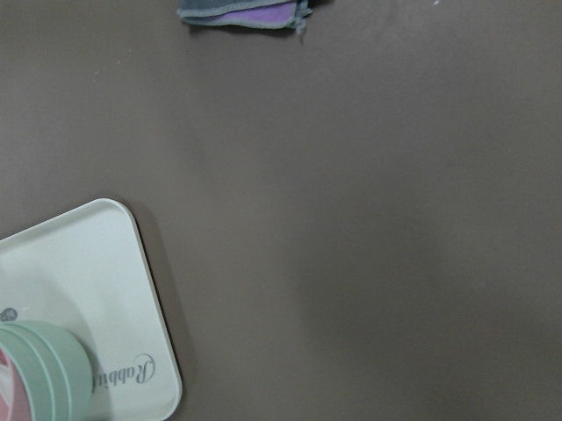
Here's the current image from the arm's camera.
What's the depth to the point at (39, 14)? About 0.431 metres
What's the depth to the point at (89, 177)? About 0.416 metres
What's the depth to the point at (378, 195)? About 0.327 metres
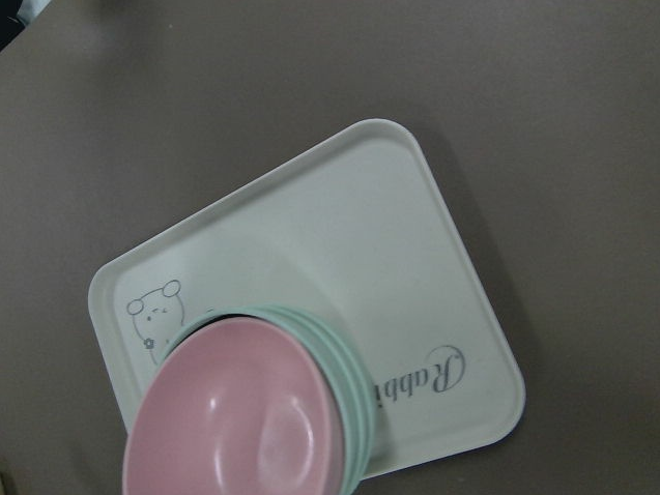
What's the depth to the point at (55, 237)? About 0.444 metres
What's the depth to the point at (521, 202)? About 0.296 metres
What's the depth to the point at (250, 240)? About 0.365 metres
